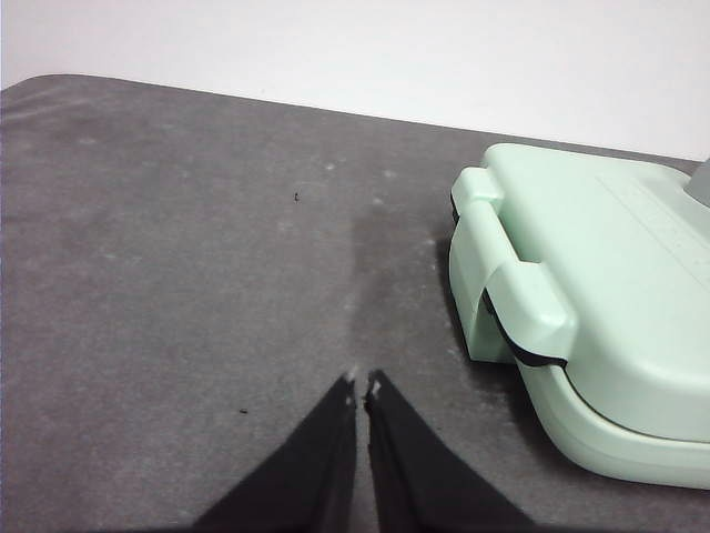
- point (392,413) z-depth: 3.8 in
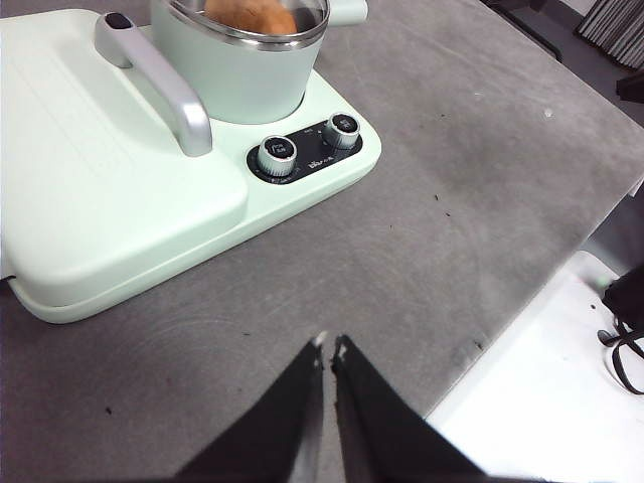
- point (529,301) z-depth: 19.3 in
